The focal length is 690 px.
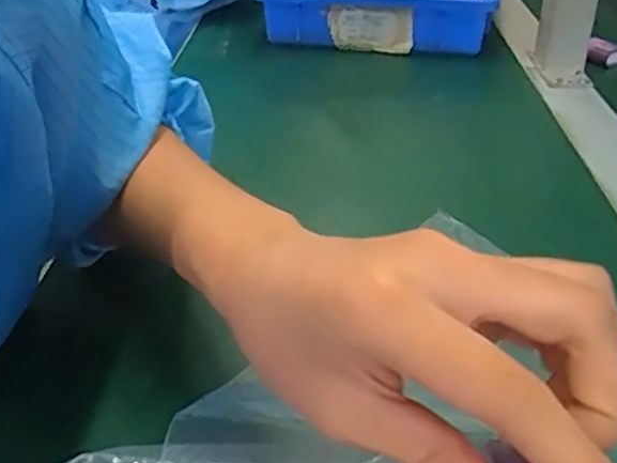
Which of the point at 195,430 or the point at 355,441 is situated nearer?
the point at 355,441

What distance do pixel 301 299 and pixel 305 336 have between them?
0.035ft

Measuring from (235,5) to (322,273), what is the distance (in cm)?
61.9

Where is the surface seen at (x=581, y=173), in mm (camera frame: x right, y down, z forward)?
(200, -43, 511)

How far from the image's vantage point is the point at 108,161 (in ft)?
0.994

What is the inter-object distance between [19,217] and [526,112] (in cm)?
45.4

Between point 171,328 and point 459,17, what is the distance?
45.7 cm

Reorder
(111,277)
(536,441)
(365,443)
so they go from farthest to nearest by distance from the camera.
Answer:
(111,277), (365,443), (536,441)

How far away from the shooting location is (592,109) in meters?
0.586

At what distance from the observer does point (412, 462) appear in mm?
207

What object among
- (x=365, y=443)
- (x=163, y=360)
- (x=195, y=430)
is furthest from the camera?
(x=163, y=360)

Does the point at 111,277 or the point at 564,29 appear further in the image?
the point at 564,29

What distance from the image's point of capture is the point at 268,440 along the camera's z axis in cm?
29.2

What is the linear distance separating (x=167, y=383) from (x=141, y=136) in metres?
0.116

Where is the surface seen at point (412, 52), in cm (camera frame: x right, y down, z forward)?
(10.6, -18.3, 69.1)

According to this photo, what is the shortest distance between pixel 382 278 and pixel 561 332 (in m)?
0.048

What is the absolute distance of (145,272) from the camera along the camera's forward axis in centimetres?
38.1

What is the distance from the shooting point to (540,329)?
187mm

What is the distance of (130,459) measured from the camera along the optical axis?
0.922ft

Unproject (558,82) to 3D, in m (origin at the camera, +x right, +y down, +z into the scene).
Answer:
(0.231, -0.138, 0.632)

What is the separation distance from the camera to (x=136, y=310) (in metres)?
0.365

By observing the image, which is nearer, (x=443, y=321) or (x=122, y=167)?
(x=443, y=321)

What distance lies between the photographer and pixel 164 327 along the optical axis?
0.357m
